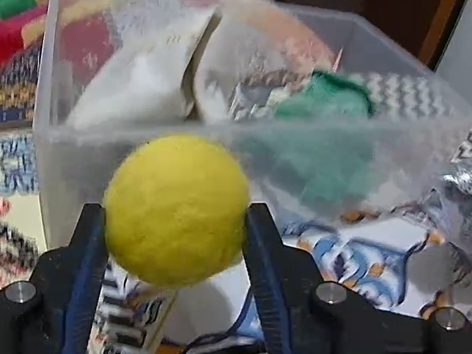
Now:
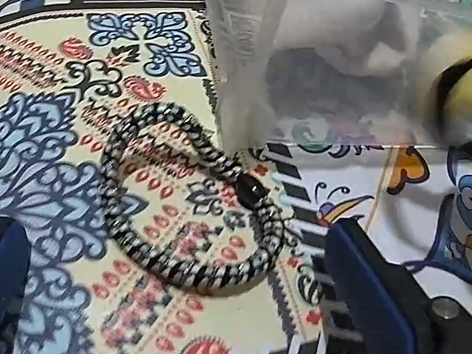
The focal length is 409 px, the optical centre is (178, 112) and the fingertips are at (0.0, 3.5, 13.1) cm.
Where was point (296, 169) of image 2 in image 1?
[110, 263]
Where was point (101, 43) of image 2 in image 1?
out of view
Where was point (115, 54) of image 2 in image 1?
out of view
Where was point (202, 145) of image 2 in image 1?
[25, 252]
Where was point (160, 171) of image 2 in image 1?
[2, 271]
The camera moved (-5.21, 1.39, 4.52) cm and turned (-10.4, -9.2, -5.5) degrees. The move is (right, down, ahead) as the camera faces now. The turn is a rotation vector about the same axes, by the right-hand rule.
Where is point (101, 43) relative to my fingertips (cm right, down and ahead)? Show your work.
Same point in image 1: out of view, so can't triangulate
Depth ~ 18.9 cm
Right of the camera = (x - centre x) * depth / focal length = (101 - 178) * 18.9 / 409 = -3.6 cm
Down from the camera = (y - centre y) * depth / focal length = (43 - 112) * 18.9 / 409 = -3.2 cm
From the fingertips = (right, down, depth) - fingertips = (-3.6, -3.2, 18.9) - (0.0, 3.5, 13.1) = (-3.6, -6.7, 5.8) cm
Is that point where the fingertips would close? no
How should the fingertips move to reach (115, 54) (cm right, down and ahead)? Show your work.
Same point in image 1: out of view, so can't triangulate
Depth ~ 18.5 cm
Right of the camera = (x - centre x) * depth / focal length = (115 - 178) * 18.5 / 409 = -2.8 cm
Down from the camera = (y - centre y) * depth / focal length = (54 - 112) * 18.5 / 409 = -2.6 cm
From the fingertips = (right, down, depth) - fingertips = (-2.8, -2.6, 18.5) - (0.0, 3.5, 13.1) = (-2.8, -6.1, 5.4) cm
Is that point where the fingertips would close? no
